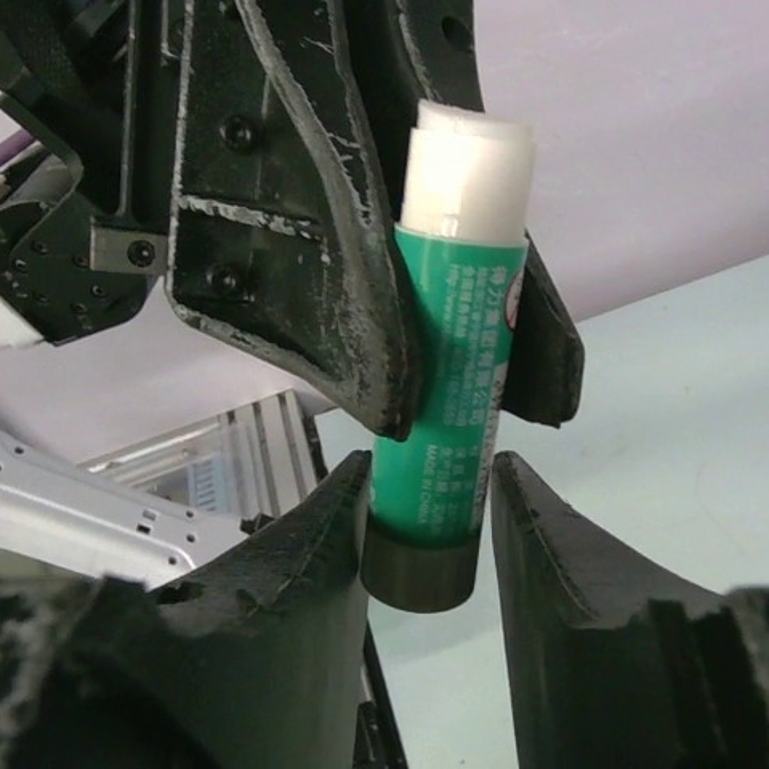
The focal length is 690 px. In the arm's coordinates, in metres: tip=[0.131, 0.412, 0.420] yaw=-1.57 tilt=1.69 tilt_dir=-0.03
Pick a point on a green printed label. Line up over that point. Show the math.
Green printed label: pixel (430, 471)
Where the gripper would land: (430, 466)
Gap right in the image ≈ 0.008 m
Gap up in the image ≈ -0.032 m
Image right, in the arm's axes = (cos(yaw), sin(yaw)) = (cos(-1.57), sin(-1.57)) = (0.001, -1.000)
Image up, in the arm's axes = (-sin(yaw), cos(yaw)) = (1.000, 0.001)
Move = gap right × image right + gap up × image up = 0.008 × (0.001, -1.000) + (-0.032) × (1.000, 0.001) = (-0.032, -0.008) m
Target = tip + move = (0.131, 0.412) + (-0.032, -0.008) = (0.099, 0.404) m
Distance to move = √((-0.032)² + (-0.008)²) = 0.033 m
Lined up to begin with (within 0.02 m)? 0.033 ≥ 0.02, so no
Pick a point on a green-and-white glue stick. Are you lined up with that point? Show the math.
Green-and-white glue stick: pixel (471, 151)
Where the gripper would land: (430, 466)
Gap right in the image ≈ 0.022 m
Gap up in the image ≈ -0.012 m (as if seen from straight overhead; perspective puts the point's pixel above the landing spot)
Image right, in the arm's axes = (cos(yaw), sin(yaw)) = (cos(-1.57), sin(-1.57)) = (0.001, -1.000)
Image up, in the arm's axes = (-sin(yaw), cos(yaw)) = (1.000, 0.001)
Move = gap right × image right + gap up × image up = 0.022 × (0.001, -1.000) + (-0.012) × (1.000, 0.001) = (-0.012, -0.022) m
Target = tip + move = (0.131, 0.412) + (-0.012, -0.022) = (0.119, 0.390) m
Distance to move = √((-0.012)² + (-0.022)²) = 0.025 m
Lined up (within 0.02 m)? 0.025 ≥ 0.02, so no
